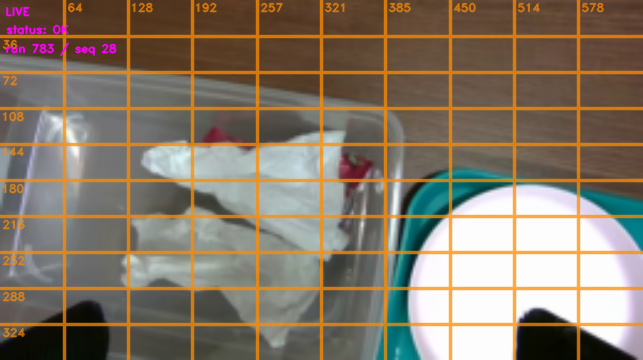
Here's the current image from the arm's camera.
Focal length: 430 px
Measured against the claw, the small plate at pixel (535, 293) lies right.
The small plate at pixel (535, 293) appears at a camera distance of 13 inches.
